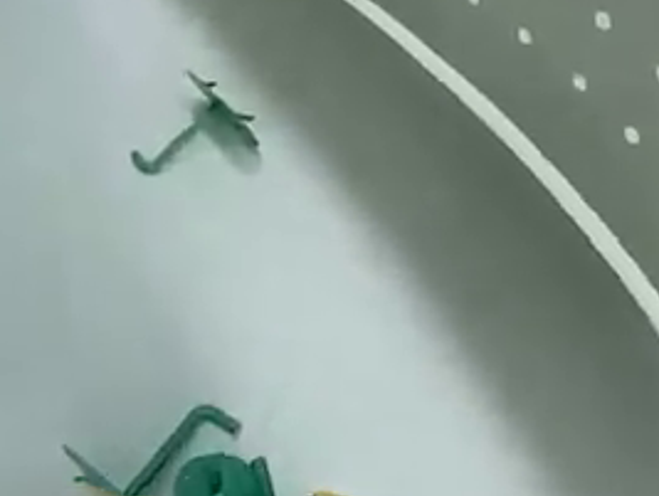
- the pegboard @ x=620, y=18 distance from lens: 12 cm.
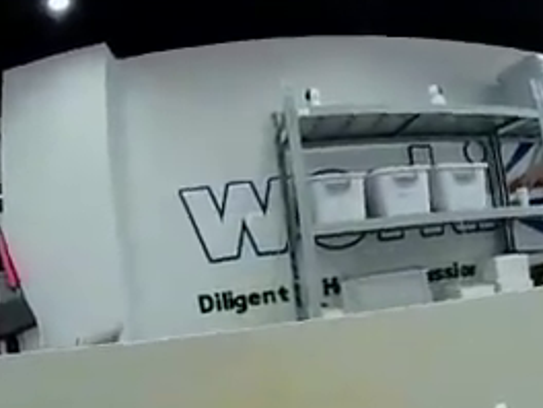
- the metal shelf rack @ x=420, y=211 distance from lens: 206 cm.
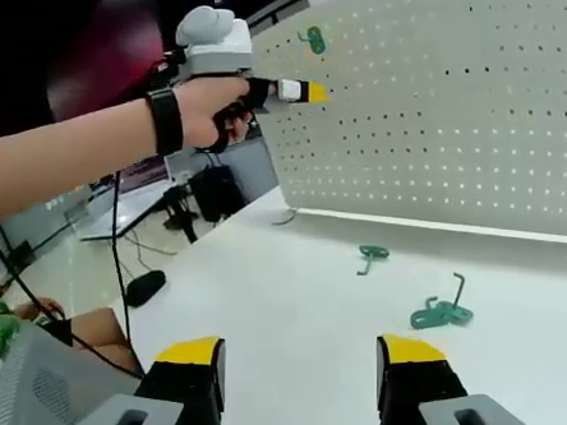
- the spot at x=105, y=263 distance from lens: 280 cm.
